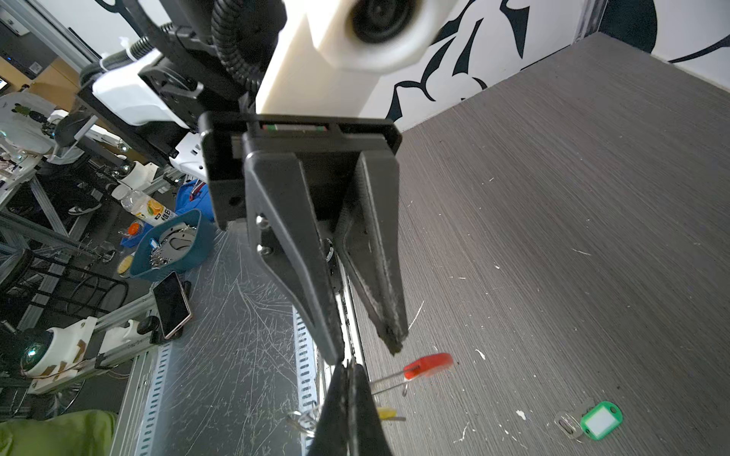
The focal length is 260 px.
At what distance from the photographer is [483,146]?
55.2cm

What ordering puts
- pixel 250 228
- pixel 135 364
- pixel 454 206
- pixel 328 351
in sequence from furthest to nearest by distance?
pixel 135 364 > pixel 454 206 > pixel 250 228 > pixel 328 351

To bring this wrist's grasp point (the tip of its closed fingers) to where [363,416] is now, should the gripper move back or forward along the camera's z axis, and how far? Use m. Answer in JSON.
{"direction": "back", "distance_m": 0.027}

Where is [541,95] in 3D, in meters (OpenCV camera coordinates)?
(0.426, -0.277, 0.560)

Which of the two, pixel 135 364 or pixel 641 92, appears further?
pixel 135 364

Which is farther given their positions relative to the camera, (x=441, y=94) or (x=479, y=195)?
(x=441, y=94)

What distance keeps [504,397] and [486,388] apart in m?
0.022

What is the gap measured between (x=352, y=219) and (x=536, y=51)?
83.5cm

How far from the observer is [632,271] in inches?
14.00

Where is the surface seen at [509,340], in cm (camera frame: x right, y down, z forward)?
(23.5, 15.0, 37.0)

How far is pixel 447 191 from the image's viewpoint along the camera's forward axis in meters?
0.533

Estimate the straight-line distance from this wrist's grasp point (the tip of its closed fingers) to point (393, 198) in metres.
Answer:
0.070

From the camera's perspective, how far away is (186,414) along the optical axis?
50.5 centimetres

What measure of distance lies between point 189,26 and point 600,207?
0.565 metres

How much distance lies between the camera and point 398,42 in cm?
8.1

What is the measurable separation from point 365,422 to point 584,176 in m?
0.571

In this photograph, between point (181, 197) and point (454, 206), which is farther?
point (181, 197)

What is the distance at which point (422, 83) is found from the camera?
663mm

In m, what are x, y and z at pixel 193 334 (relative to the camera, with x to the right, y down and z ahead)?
(-0.361, 0.228, 0.599)

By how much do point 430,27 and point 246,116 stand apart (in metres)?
0.080

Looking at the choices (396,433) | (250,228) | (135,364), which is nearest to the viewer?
(250,228)

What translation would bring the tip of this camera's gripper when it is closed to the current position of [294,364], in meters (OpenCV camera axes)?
(-0.099, 0.181, 0.378)

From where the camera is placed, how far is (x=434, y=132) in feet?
2.064

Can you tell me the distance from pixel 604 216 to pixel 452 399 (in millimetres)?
358

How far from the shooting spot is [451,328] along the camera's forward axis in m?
0.407

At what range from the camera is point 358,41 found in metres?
0.078

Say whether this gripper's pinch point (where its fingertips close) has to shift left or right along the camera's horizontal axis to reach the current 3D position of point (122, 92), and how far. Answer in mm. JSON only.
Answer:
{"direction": "left", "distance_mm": 261}
